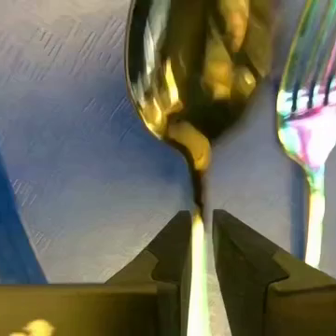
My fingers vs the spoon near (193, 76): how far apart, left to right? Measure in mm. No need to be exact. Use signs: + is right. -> -4
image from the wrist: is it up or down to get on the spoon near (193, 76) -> up
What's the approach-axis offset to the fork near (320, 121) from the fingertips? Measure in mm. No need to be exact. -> 20
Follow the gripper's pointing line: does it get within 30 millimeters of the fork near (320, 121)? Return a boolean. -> False
